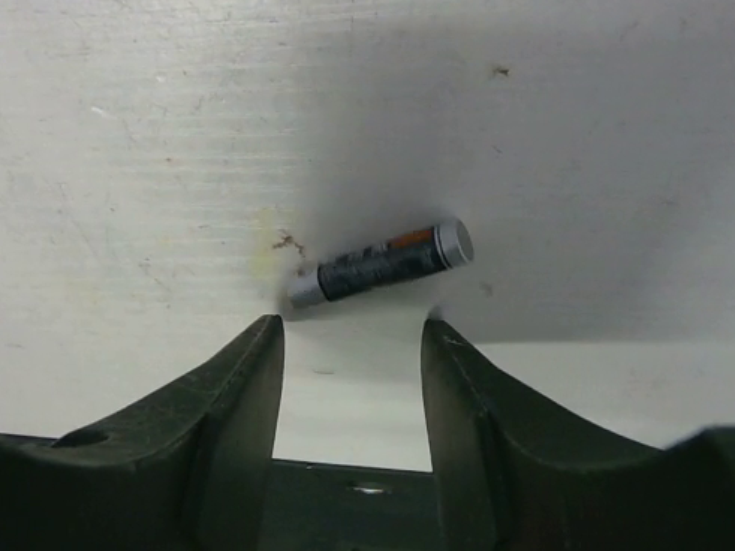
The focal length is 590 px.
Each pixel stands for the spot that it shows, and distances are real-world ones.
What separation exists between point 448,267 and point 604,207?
0.032m

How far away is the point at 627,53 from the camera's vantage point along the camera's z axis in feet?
0.300

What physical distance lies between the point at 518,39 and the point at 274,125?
47 millimetres

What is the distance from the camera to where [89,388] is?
19.8cm

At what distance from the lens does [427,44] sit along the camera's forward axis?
0.313 ft

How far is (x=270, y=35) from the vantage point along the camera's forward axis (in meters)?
0.098

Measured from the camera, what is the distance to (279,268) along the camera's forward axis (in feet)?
0.461

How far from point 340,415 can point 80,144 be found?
0.358 feet

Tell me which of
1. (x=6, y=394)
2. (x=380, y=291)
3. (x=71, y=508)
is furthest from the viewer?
(x=6, y=394)

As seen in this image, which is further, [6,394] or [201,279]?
[6,394]

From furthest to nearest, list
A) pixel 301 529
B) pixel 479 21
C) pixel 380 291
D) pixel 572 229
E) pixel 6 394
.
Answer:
pixel 301 529 > pixel 6 394 > pixel 380 291 > pixel 572 229 > pixel 479 21

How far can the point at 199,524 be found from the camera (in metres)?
0.069

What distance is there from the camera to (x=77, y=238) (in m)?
0.144

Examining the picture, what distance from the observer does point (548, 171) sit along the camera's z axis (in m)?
0.110

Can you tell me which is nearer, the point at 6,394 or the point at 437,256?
the point at 437,256

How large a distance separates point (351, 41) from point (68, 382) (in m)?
0.160

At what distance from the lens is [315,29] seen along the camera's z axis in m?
0.096

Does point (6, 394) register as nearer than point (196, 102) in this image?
No

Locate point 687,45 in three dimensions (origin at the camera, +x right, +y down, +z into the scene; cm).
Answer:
(4.9, -3.5, 8.9)

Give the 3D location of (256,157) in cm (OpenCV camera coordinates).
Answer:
(-2.2, -2.4, 11.7)

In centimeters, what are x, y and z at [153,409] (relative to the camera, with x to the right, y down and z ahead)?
(-3.1, 1.9, 8.5)

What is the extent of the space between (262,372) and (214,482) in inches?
1.48

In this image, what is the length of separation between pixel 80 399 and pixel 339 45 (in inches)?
6.49
